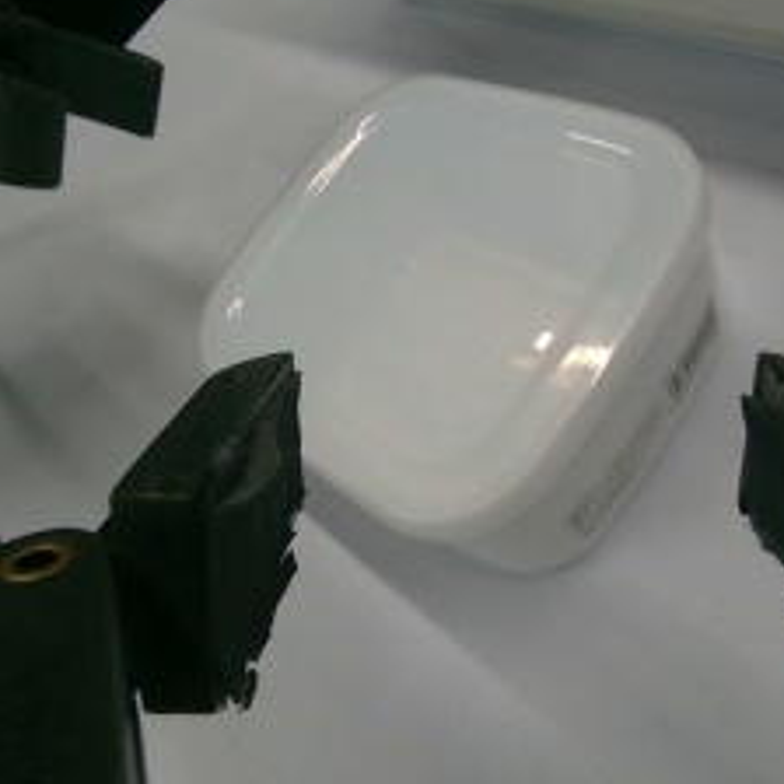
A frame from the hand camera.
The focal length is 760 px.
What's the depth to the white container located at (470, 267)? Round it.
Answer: approximately 19 cm
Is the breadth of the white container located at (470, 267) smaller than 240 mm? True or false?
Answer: true
